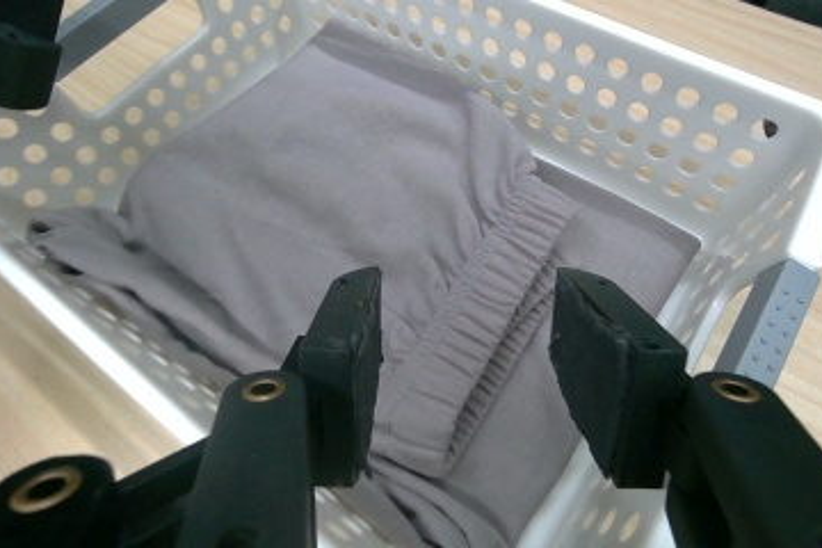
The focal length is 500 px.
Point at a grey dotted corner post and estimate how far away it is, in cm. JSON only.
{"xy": [772, 318], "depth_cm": 13.9}
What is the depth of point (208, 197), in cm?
24.2
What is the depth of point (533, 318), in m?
0.219
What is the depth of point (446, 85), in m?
0.256
